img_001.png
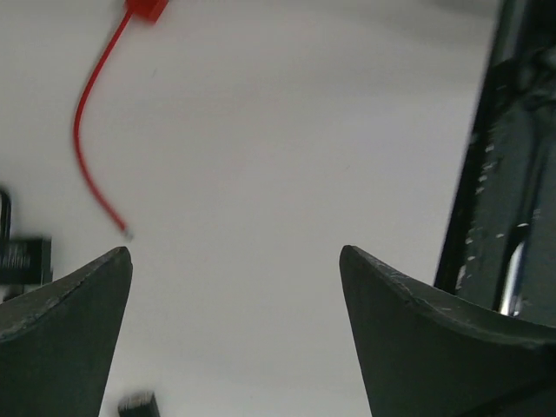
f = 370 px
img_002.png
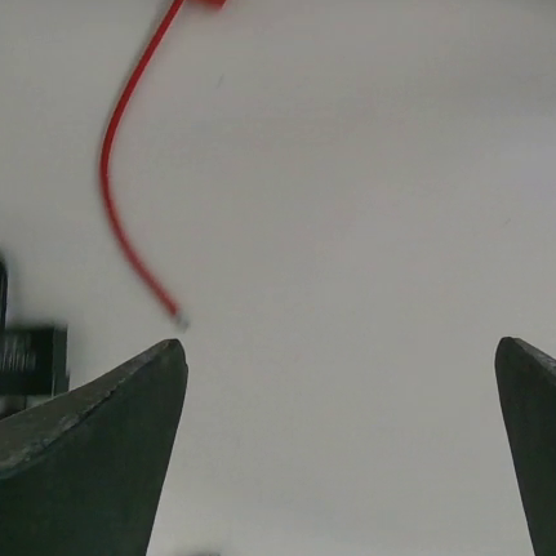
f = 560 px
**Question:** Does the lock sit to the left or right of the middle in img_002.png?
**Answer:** left

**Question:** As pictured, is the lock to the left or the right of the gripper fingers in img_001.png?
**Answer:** left

